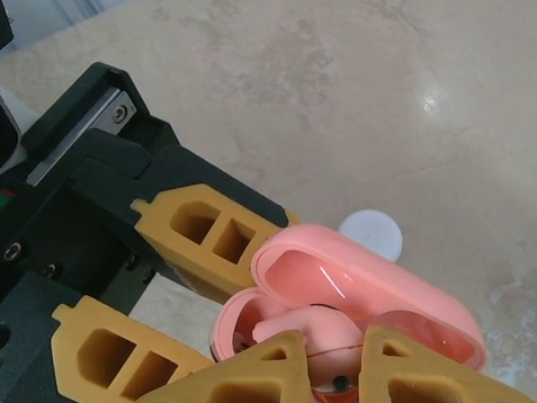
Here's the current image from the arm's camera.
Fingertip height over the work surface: 227 millimeters
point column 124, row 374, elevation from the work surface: 224 millimeters
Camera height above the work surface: 326 millimeters
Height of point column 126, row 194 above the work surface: 231 millimeters
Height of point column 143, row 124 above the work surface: 214 millimeters
